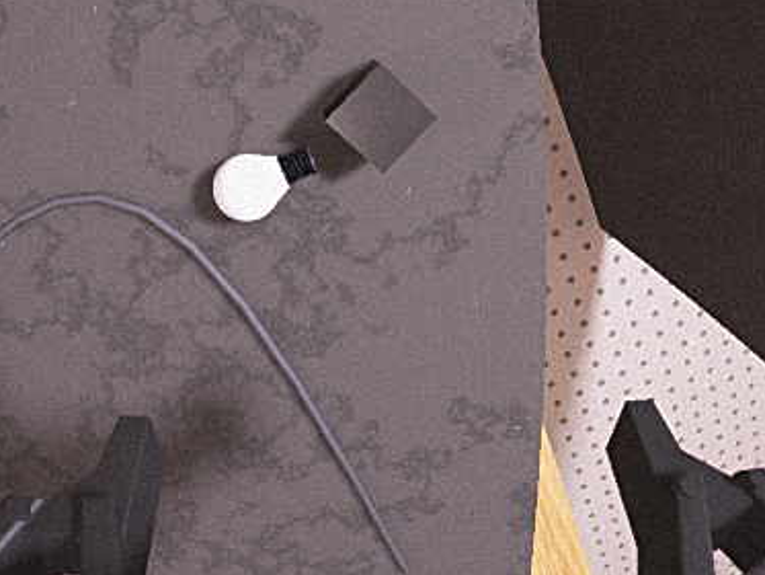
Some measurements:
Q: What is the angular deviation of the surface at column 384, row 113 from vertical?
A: 90 deg
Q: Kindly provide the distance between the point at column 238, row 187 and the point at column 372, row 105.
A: 0.054 m
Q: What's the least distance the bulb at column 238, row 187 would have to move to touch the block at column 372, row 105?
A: 0.012 m
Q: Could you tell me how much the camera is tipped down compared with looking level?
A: 67 deg
